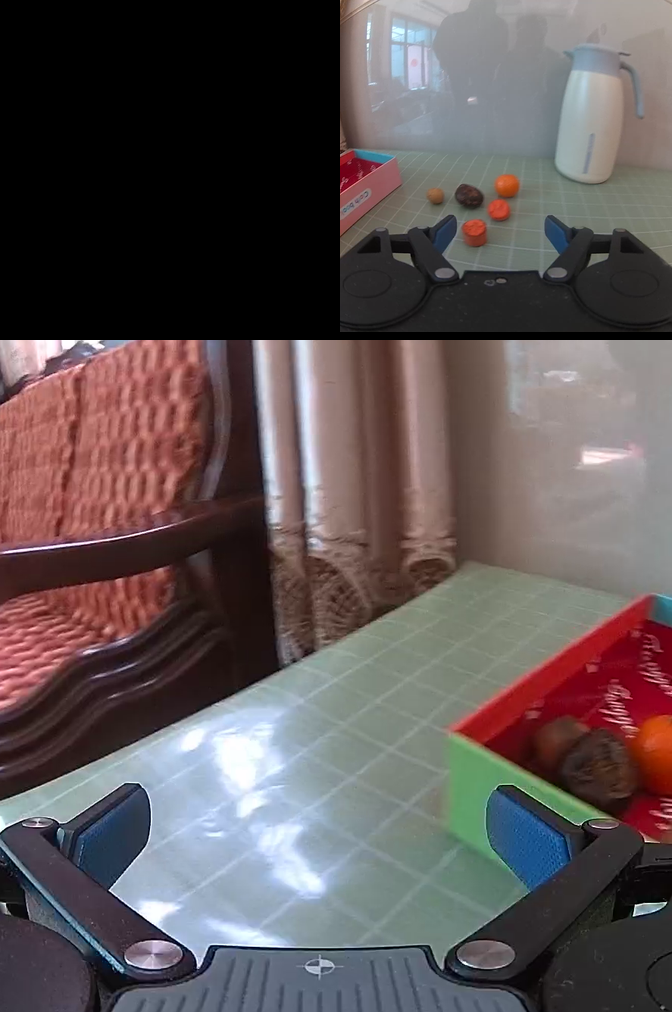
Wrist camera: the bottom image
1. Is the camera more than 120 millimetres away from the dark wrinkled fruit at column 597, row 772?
Yes
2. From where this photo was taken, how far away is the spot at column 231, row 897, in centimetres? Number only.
23.9
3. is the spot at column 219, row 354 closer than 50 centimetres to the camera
No
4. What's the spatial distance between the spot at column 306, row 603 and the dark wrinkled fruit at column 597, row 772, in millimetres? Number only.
463
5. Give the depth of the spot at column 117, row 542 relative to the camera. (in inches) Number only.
22.3
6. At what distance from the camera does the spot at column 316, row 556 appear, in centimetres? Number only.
62.4
